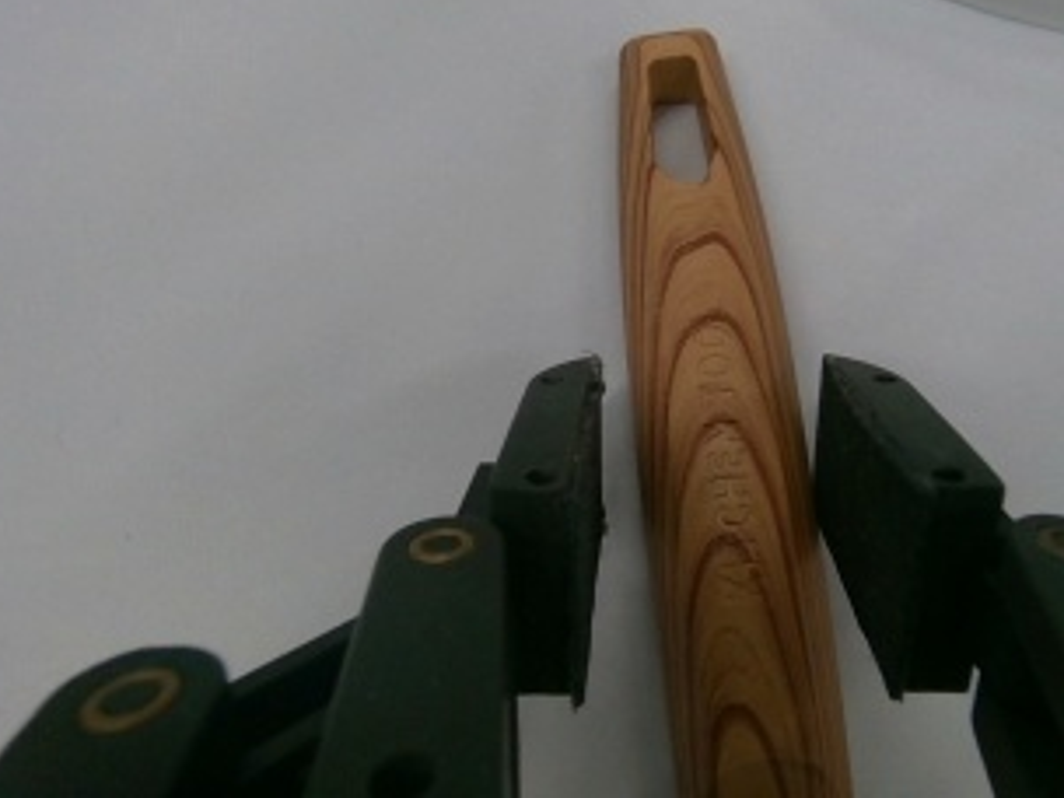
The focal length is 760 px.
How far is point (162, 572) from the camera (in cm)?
11.8
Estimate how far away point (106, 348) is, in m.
0.126
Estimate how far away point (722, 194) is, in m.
0.116
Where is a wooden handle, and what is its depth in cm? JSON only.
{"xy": [722, 456], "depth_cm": 10.4}
